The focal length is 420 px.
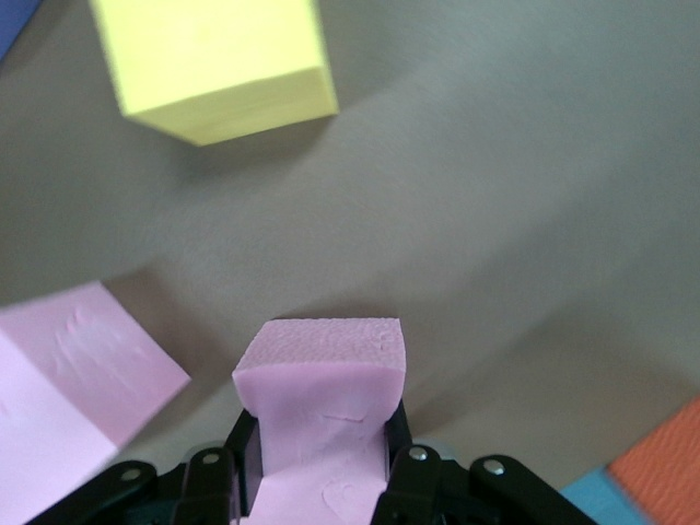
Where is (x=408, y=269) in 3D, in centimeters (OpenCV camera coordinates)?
(2.5, 0.2, 18.9)

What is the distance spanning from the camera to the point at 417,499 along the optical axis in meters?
0.090

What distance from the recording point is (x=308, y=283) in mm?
192

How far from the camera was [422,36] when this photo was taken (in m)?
0.176

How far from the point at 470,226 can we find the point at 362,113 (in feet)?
0.223

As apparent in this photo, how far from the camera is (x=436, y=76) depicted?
178 mm

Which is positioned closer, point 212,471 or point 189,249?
point 212,471

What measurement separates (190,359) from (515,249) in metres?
0.157

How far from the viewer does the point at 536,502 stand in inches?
3.70

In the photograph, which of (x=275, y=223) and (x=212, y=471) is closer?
(x=212, y=471)

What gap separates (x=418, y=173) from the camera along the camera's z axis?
0.183 meters

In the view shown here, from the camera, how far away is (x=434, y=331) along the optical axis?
7.57 inches

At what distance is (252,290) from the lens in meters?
0.194

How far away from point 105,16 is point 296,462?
147 millimetres

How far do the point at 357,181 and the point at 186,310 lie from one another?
9.9 cm

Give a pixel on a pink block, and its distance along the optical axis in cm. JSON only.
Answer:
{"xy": [321, 416], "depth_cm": 13.2}

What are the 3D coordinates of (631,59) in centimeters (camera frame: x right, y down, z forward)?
(11.5, -8.4, 17.2)

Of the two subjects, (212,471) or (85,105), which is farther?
(85,105)
